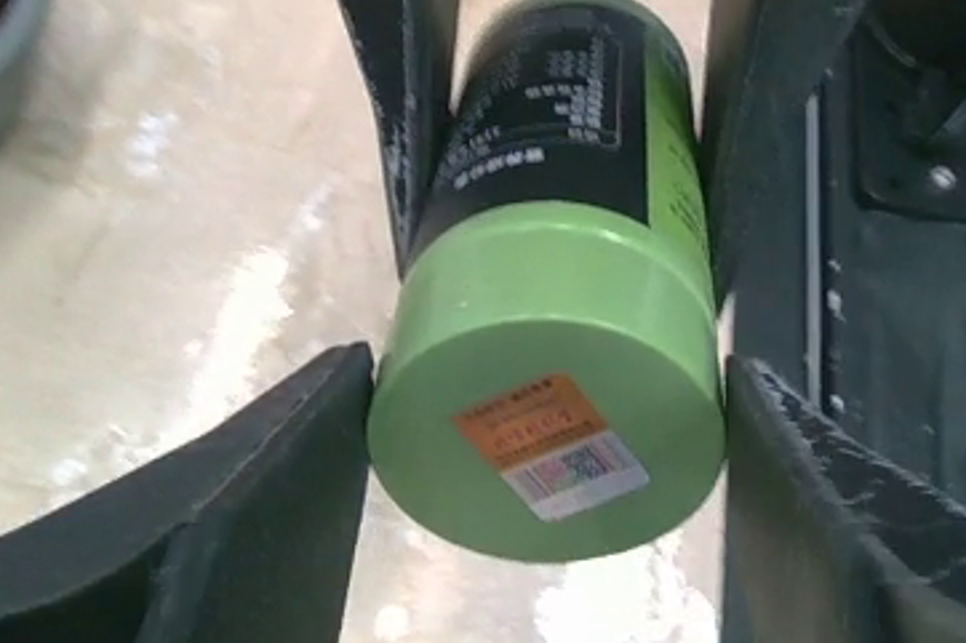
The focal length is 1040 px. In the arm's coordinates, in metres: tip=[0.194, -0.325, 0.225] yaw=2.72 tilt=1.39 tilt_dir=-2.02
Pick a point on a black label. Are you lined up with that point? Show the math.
Black label: at (548, 129)
Spot straight below the gripper: (546, 382)
Error right in the image ≈ -0.002 m
Error up in the image ≈ 0.039 m
Image right, in the arm's axes = (cos(yaw), sin(yaw)) = (cos(2.72), sin(2.72)) = (-0.912, 0.409)
Image up, in the arm's axes = (-sin(yaw), cos(yaw)) = (-0.409, -0.912)
Move = error right × image right + error up × image up = -0.002 × (-0.912, 0.409) + 0.039 × (-0.409, -0.912) = (-0.014, -0.036) m
Target = tip + move = (0.194, -0.325) + (-0.014, -0.036) = (0.180, -0.361) m
Length of the move = √((-0.014)² + (-0.036)²) = 0.039 m
Lined up (within 0.02 m)? 0.039 ≥ 0.02, so no
